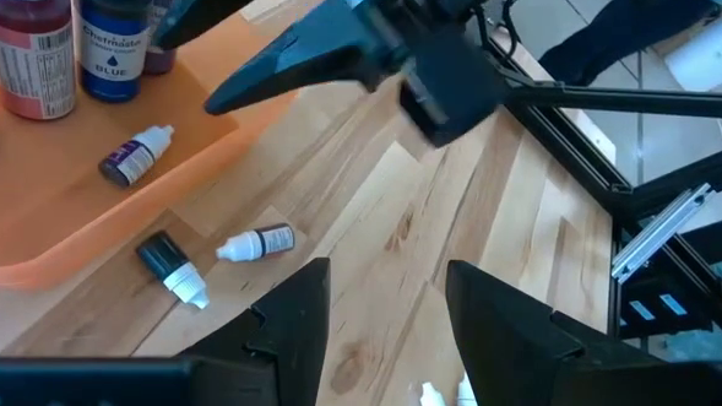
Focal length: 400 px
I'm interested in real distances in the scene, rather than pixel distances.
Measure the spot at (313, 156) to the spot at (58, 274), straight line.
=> ~18.5 centimetres
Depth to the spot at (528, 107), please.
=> The depth is 53.0 centimetres.
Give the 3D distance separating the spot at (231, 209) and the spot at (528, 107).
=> ~42.9 centimetres
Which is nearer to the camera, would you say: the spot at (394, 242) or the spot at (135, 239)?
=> The spot at (135, 239), by the look of it.
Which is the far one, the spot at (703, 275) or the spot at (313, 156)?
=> That would be the spot at (703, 275).
